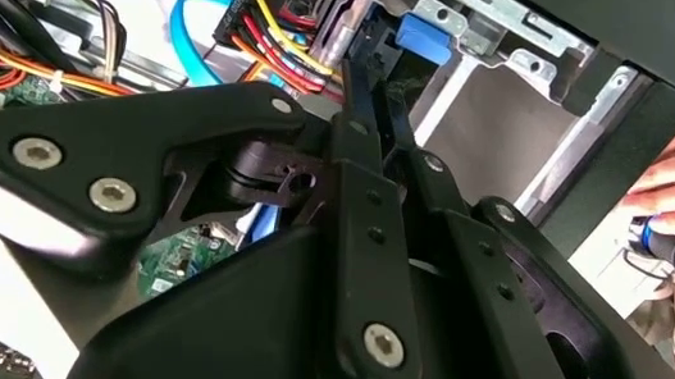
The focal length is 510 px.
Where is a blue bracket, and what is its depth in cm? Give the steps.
Position in the image: (424, 40)
Endpoints: (399, 28), (450, 51)
Span in pixels = sqrt((450 - 399)**2 + (51 - 28)**2) = 56 px
Actual span ~ 1.7 cm
Depth = focal length * actual span / span in pixels = 510 * 1.7 / 56 = 15.5 cm
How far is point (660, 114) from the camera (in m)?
0.154
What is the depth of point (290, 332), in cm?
6.8
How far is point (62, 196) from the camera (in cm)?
6.6
